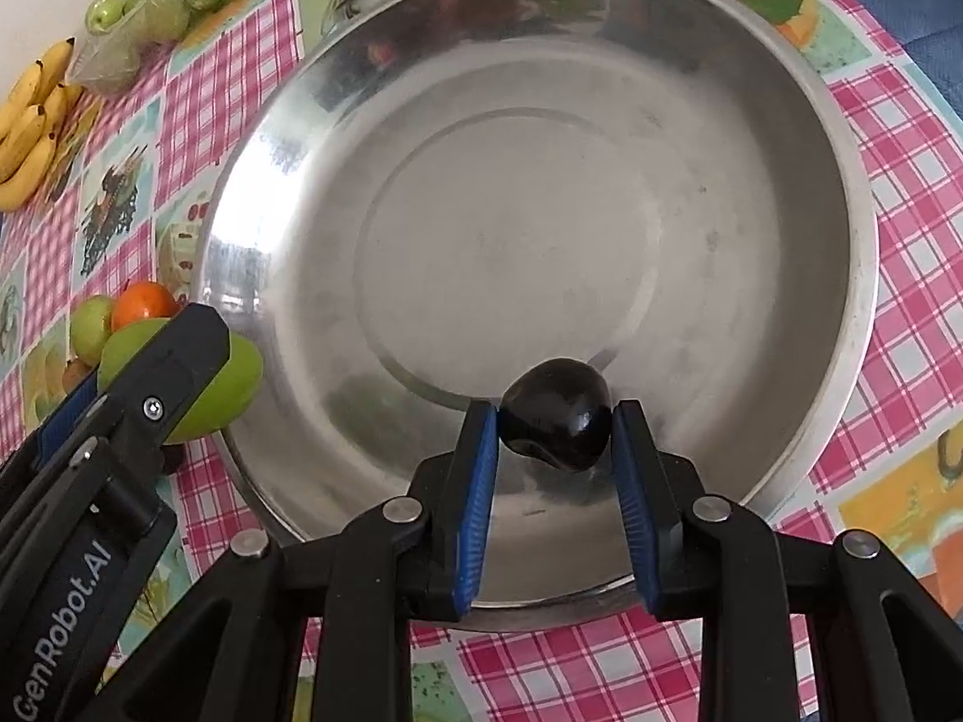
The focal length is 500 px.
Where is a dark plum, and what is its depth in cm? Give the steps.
Location: (553, 417)
Edge pixels: (540, 460), (577, 361)
Size in pixels = sqrt((577 - 540)**2 + (460 - 361)**2) = 106 px
Real size ~ 2.6 cm
Distance = focal length * real size / size in pixels = 500 * 2.6 / 106 = 12.3 cm
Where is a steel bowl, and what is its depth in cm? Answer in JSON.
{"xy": [535, 158], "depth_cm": 18.0}
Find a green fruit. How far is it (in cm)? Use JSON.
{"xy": [230, 390], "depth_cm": 12.0}
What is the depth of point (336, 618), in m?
0.051
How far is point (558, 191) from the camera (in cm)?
17.3
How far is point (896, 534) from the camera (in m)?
0.111
